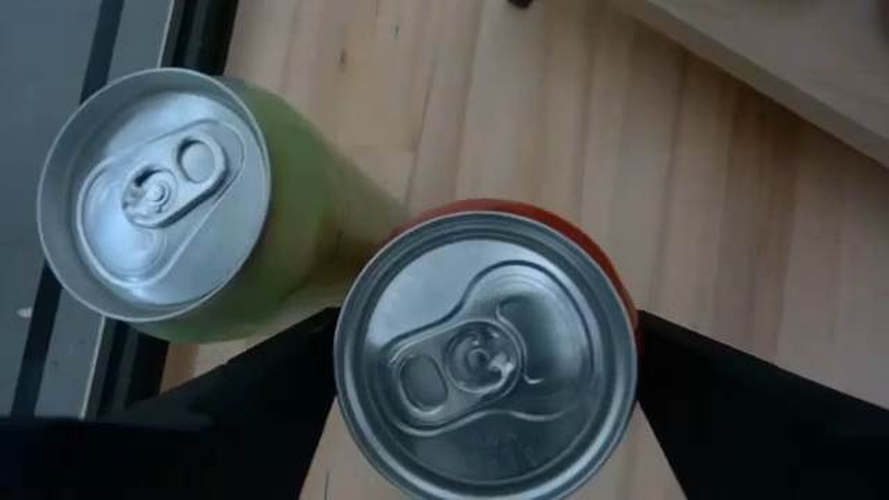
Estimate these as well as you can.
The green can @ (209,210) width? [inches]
2.4

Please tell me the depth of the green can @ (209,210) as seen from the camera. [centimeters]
8.8

